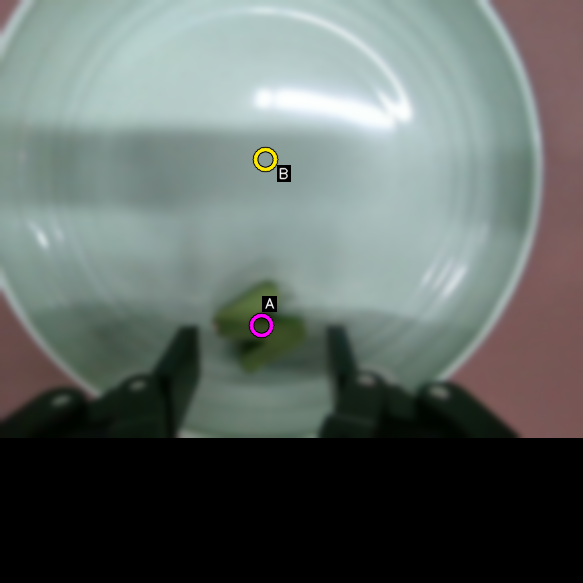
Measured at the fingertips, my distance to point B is 3.0 inches.
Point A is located 0.4 inches from the end effector's fingertips.
